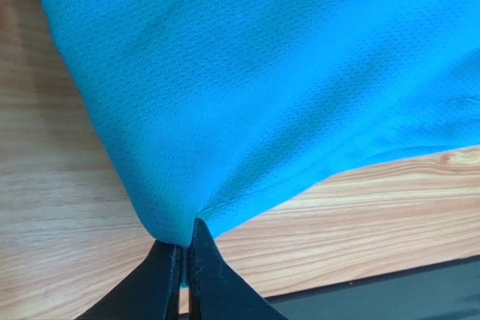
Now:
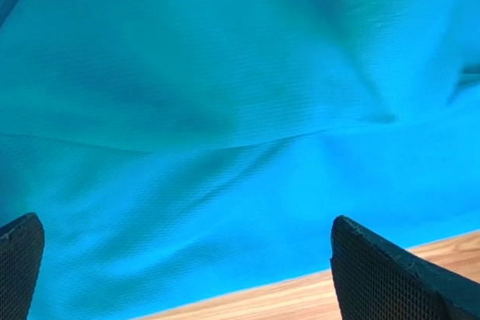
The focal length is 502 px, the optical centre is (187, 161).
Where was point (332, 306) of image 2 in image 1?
[412, 210]
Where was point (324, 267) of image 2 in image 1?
[424, 153]
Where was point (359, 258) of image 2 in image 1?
on the gripper
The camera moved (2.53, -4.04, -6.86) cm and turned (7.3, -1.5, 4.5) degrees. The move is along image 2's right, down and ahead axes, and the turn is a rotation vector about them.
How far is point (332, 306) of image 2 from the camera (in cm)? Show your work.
In image 1: (412, 210)
Lens distortion: small
Corrected for the turn = (412, 210) rotated by (-7.3, 1.5, -4.5) degrees = (438, 258)
Shift in x = 438 - 332 = 106 px
Pixels from centre = 438 - 187 = 251 px
Depth = (focal length * move right - pixels from centre * move ahead) / shift = (502 * 2.53 - 251 * (-6.86)) / 106 = (1270.06 - (-1721.86)) / 106 = 2991.92 / 106 = 28.2 cm
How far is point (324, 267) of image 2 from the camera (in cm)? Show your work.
In image 1: (424, 153)
Lens distortion: small
Corrected for the turn = (424, 153) rotated by (-7.3, 1.5, -4.5) degrees = (442, 198)
Shift in x = 442 - 324 = 118 px
Pixels from centre = 442 - 187 = 255 px
Depth = (focal length * move right - pixels from centre * move ahead) / shift = (502 * 2.53 - 255 * (-6.86)) / 118 = (1270.06 - (-1749.3)) / 118 = 3019.36 / 118 = 25.6 cm
